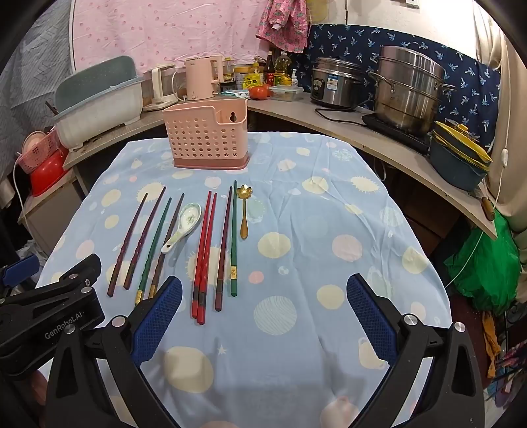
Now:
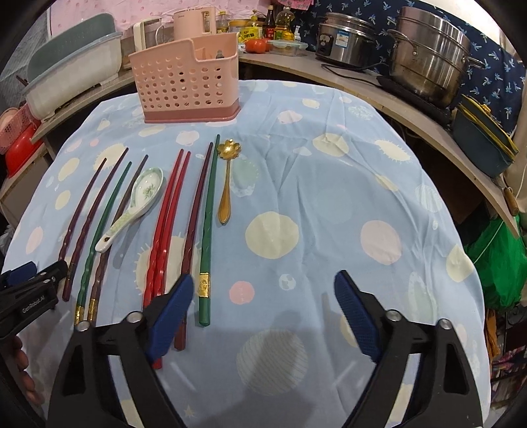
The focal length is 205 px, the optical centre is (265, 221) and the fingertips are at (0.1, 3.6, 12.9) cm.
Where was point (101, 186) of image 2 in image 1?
[149, 214]
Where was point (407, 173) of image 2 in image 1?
[374, 200]
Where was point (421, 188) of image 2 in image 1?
[384, 210]
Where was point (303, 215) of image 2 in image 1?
[293, 234]
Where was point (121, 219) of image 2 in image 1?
[175, 236]
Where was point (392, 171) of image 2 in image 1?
[361, 200]
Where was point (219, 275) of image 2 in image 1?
[242, 268]
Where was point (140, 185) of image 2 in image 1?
[183, 215]
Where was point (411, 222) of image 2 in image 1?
[371, 234]
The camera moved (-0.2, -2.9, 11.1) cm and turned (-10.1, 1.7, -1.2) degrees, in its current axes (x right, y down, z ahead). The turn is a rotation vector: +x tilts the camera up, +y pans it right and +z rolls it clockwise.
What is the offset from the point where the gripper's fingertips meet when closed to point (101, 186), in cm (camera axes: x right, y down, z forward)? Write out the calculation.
Match in image 1: (149, 214)
Lens distortion: too large to triangulate
Depth ~ 20.5 cm
Right of the camera ~ -21.9 cm
Down from the camera ~ -4.7 cm
From the fingertips = (right, down, depth) - fingertips = (-21.9, -4.7, 20.5) - (0.1, 3.6, 12.9) = (-22.0, -8.3, 7.6) cm
Would the fingertips close on that exact spot? no
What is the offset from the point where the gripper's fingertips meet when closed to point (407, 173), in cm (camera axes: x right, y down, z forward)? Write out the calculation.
Match in image 1: (374, 200)
Lens distortion: too large to triangulate
Depth ~ 22.9 cm
Right of the camera ~ 19.8 cm
Down from the camera ~ -6.8 cm
From the fingertips = (right, down, depth) - fingertips = (19.8, -6.8, 22.9) - (0.1, 3.6, 12.9) = (19.7, -10.4, 10.0) cm
Would the fingertips close on that exact spot? no
